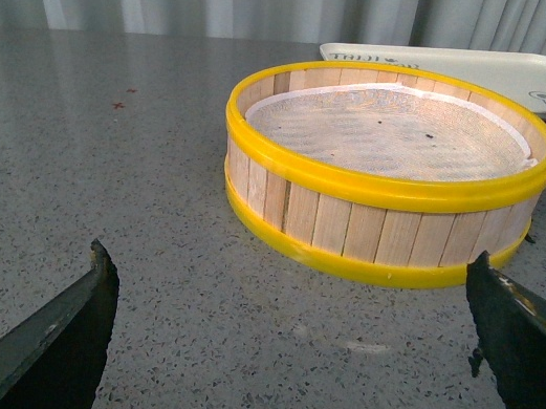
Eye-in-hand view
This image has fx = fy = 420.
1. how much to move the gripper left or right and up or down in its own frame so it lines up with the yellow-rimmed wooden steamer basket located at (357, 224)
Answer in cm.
right: 4.7 cm and down: 5.6 cm
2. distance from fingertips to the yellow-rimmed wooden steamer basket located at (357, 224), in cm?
12.5 cm
